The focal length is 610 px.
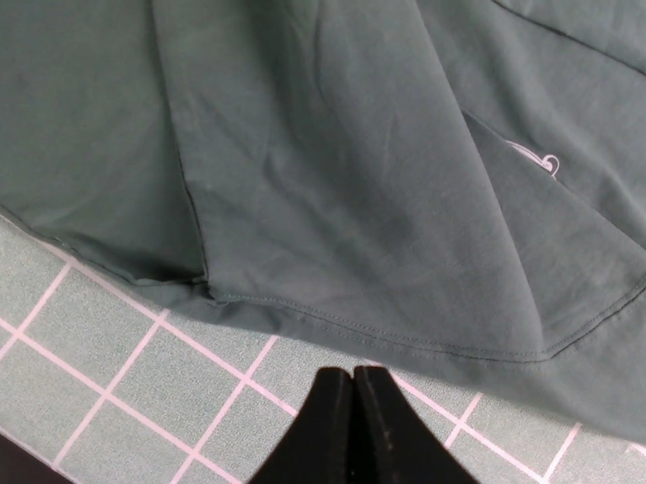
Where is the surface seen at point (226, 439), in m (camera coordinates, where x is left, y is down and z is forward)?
(0.044, 0.091, 0.281)

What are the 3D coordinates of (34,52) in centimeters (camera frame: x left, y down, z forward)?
(13.3, -8.8, 28.8)

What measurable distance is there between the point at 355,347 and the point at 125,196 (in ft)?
0.419

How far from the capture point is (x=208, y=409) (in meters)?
0.281

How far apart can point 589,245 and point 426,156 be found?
0.319 feet

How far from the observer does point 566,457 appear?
0.959 ft

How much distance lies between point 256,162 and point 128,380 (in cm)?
11.6

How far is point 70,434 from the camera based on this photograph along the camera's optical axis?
275 mm

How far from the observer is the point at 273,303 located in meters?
0.278

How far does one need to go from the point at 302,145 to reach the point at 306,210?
0.031m

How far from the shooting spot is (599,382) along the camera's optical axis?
29.2 centimetres

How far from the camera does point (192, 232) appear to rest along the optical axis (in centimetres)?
28.5

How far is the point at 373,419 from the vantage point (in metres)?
0.091

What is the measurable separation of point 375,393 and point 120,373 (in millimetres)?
208

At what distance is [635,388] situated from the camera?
294mm

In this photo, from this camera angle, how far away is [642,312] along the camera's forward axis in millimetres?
297

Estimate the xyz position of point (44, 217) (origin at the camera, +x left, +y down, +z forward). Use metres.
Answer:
(0.127, -0.011, 0.281)

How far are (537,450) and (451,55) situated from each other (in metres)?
0.197
